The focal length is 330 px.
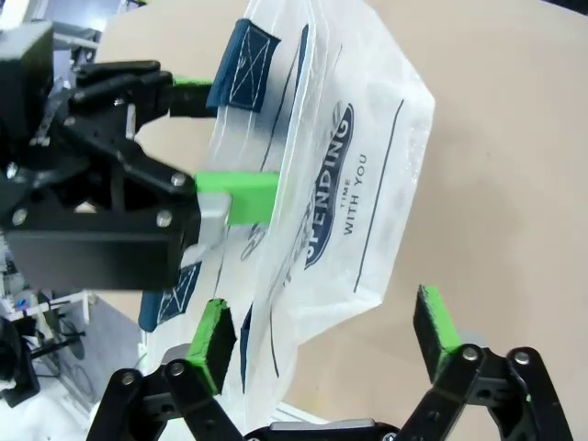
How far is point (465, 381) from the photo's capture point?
77 millimetres

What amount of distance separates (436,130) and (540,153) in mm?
123

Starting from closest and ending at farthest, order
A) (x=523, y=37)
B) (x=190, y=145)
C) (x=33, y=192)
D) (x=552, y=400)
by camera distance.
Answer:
(x=552, y=400), (x=33, y=192), (x=523, y=37), (x=190, y=145)

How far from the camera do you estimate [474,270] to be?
1.068 ft

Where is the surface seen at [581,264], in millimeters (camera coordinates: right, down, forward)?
(312, 41, 272)

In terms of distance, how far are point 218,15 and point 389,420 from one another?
65.6cm

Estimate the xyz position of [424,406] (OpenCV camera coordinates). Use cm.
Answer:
(3.2, 4.6, 7.3)

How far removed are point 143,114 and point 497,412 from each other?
8.32 inches

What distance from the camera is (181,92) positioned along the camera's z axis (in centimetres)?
17.1

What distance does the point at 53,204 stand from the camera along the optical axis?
101 mm

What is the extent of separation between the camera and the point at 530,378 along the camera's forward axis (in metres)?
0.073

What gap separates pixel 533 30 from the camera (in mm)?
277

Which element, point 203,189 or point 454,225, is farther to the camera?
point 454,225

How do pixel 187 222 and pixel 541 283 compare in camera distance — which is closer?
pixel 187 222

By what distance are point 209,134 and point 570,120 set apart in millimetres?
479

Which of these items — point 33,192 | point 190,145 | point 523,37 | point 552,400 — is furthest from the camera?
point 190,145

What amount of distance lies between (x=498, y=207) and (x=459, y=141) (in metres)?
0.083

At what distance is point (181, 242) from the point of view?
11.4 cm

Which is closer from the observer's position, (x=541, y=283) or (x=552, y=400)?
(x=552, y=400)

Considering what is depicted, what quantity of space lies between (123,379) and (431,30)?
0.434m

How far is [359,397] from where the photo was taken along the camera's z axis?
0.380 m

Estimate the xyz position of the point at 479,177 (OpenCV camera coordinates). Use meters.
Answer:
(0.195, -0.053, 0.321)

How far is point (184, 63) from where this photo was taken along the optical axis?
1.621ft
